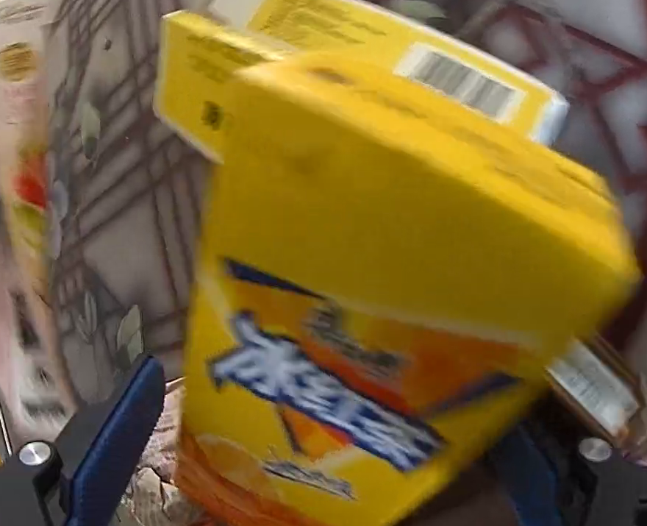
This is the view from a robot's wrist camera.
how far away is point <580, 132> from the camera in this shot
Reply in plain English.
I'd estimate 4.6 inches.
Out of point <449, 71> and point <43, 465>, which is closer in? Reply in plain English.
point <43, 465>
What is the distance between the camera and point <331, 307>? Reply in plain English.
It's about 3.0 inches away.
Find the distance between point <170, 308> and the camera. Reply in plain English.
Maybe 8.6 inches.
From this vantage point, how far off is point <576, 460>? Reply in plain English.
I'd say 3.0 inches.
what depth is point <631, 184> at
Reply in plain English.
That's 4.3 inches.
How far is point <331, 307> to point <43, 465>? Reply in plain English.
roughly 2.6 inches
